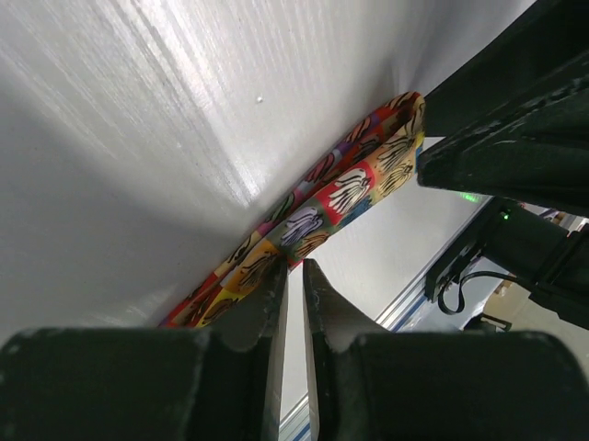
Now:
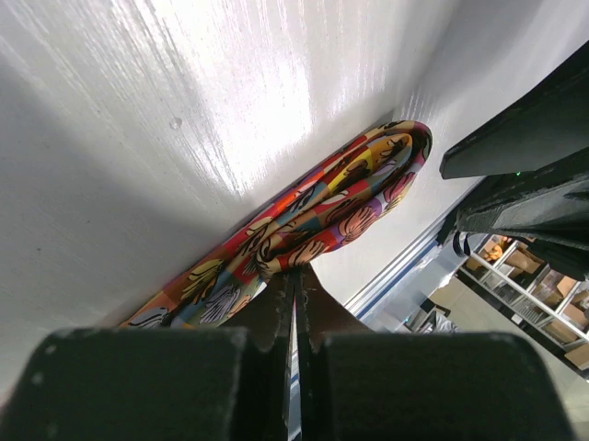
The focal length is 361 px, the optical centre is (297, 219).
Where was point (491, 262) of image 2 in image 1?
hidden
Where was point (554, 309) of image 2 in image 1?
out of view
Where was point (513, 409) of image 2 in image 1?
on the gripper
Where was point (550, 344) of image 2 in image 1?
out of view
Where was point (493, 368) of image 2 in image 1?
on the gripper
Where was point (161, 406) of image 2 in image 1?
on the gripper
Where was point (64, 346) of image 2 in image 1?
on the gripper
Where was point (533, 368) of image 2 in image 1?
on the gripper
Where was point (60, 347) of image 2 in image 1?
on the gripper
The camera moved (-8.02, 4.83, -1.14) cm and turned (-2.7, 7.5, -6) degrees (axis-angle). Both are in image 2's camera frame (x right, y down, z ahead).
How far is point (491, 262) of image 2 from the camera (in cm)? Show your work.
Match in image 1: hidden, so can't triangulate
Estimated depth ≈ 384.6 cm
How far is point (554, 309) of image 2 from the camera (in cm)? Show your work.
Match in image 1: out of view, so can't triangulate
Estimated depth ≈ 342.0 cm
